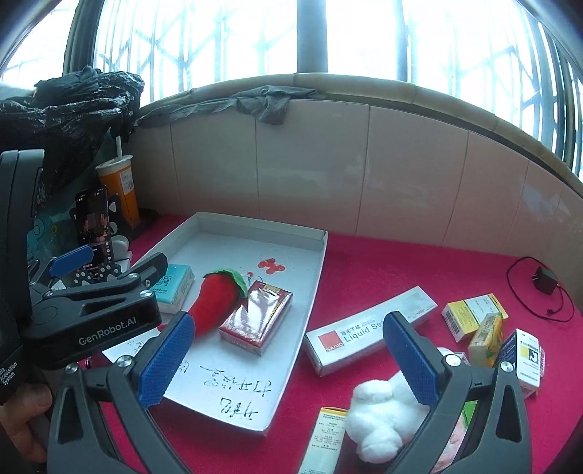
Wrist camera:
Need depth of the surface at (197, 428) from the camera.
15 centimeters

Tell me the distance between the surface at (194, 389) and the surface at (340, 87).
49 centimeters

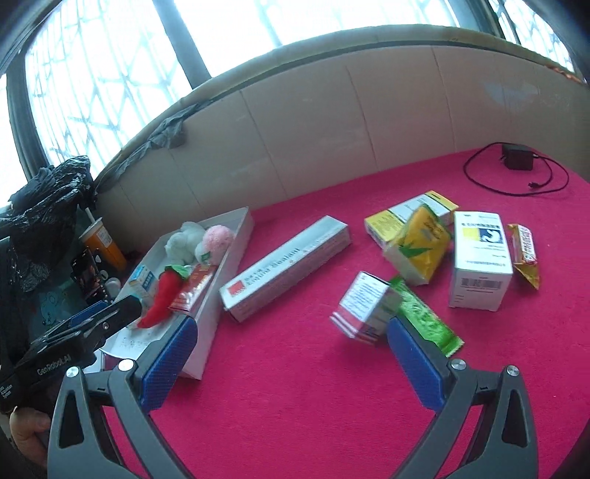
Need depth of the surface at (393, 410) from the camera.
12 centimeters

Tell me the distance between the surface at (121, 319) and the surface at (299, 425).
16 centimeters

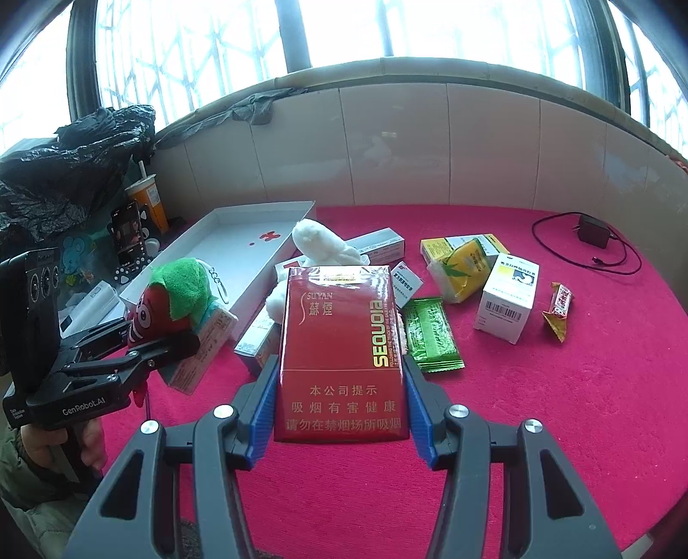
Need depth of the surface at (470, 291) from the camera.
27 centimeters

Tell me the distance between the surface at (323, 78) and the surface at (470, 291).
47 centimeters

